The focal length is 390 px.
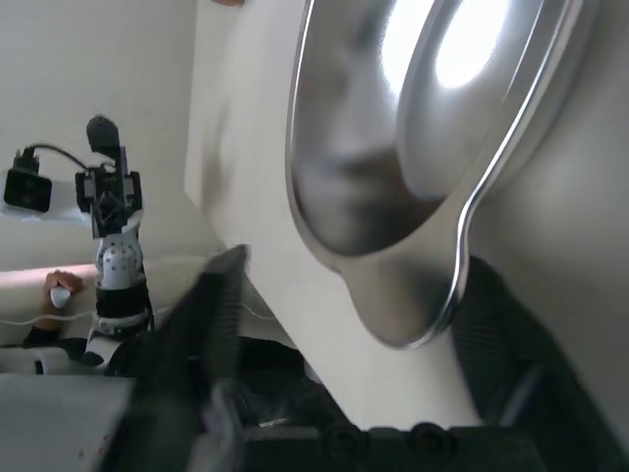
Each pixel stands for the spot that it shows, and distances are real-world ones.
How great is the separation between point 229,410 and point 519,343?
0.059 m

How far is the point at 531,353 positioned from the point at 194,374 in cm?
6.4

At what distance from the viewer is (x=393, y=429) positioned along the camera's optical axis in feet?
0.222

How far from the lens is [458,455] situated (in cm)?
6.3

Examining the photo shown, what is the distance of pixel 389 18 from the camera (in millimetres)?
172

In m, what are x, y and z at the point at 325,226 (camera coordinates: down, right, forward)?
(-0.003, 0.006, 0.149)

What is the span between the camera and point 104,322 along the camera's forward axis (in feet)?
1.751

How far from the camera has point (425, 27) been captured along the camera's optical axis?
0.158 m

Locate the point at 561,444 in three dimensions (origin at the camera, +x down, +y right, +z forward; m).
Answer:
(0.034, 0.041, 0.062)

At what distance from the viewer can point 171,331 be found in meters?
0.080

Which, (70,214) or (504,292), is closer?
(504,292)

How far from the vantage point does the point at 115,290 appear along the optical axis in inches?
20.58

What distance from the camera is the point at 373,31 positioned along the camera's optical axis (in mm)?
179

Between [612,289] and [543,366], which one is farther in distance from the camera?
[612,289]

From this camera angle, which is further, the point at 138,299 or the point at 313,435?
the point at 138,299

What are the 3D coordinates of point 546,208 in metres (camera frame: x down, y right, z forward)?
(-0.008, 0.073, 0.119)

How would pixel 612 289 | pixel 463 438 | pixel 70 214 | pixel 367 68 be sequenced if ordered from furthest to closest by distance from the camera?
pixel 70 214 > pixel 367 68 > pixel 612 289 > pixel 463 438

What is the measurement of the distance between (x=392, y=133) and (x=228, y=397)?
121 mm

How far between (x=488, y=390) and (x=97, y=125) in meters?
0.472

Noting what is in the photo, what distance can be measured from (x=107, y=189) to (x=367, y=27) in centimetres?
38.5

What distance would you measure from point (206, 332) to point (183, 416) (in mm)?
16

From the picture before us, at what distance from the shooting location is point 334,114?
0.175m

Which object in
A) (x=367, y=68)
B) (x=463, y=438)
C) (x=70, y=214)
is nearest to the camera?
(x=463, y=438)
